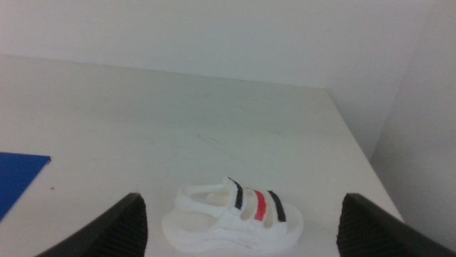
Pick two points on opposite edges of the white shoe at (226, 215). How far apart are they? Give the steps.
True size ≈ 14.0 cm
Edges: (166, 214), (302, 218)
Apparent size = √((302 - 166)² + (218 - 214)²) = 136 px
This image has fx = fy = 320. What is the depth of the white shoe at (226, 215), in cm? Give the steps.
Distance = focal length × true size / apparent size = 320 × 14.0 / 136 = 32.9 cm
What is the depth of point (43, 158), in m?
0.382
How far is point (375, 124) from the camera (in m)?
0.701
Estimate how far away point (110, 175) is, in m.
0.368
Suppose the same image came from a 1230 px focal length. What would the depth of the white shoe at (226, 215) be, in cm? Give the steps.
Distance = focal length × true size / apparent size = 1230 × 14.0 / 136 = 126.6 cm
